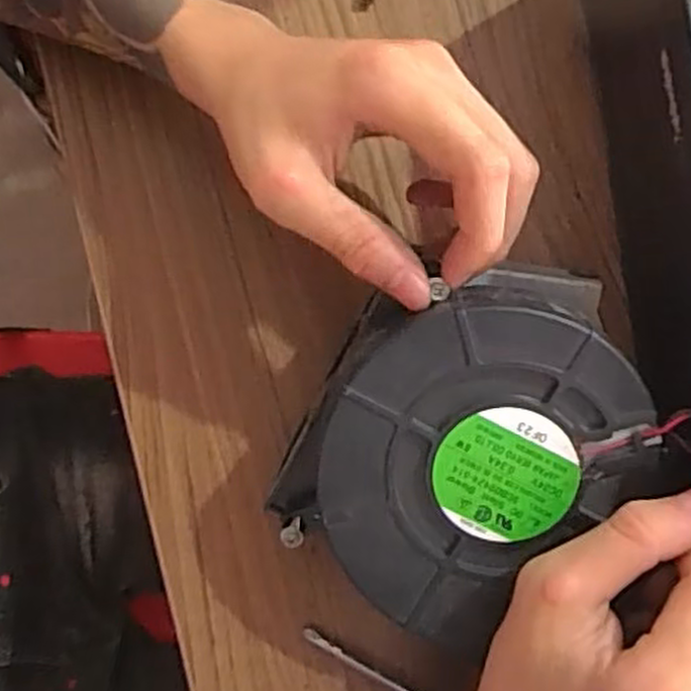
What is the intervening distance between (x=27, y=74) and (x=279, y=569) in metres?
1.064

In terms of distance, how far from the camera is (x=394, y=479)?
26.5cm

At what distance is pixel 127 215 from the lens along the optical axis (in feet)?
1.183

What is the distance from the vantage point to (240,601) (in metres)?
0.328

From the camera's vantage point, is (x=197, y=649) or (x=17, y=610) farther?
(x=17, y=610)

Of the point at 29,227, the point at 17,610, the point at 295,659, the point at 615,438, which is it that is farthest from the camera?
the point at 29,227

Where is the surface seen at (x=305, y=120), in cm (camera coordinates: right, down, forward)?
(-1.3, -7.3, 25.5)

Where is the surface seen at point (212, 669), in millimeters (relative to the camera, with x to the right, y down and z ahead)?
(-55, 133, 324)

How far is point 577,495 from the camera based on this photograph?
10.27 inches

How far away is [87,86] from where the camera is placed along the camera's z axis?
1.203 ft

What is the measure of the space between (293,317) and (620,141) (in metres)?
0.168

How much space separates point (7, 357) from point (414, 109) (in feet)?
1.758

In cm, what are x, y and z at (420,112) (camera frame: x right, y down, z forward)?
(2.3, -7.1, 23.7)

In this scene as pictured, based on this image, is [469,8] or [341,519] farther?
[469,8]

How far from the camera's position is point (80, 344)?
67.3 cm

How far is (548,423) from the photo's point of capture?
0.840ft

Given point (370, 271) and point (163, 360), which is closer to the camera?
point (370, 271)

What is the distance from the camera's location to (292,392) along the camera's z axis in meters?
0.339

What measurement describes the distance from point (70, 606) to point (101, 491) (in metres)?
0.075

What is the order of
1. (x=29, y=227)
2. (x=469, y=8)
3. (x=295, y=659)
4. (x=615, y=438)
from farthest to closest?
1. (x=29, y=227)
2. (x=469, y=8)
3. (x=295, y=659)
4. (x=615, y=438)

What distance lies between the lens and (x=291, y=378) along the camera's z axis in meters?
0.340

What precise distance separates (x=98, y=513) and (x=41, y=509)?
0.122 feet
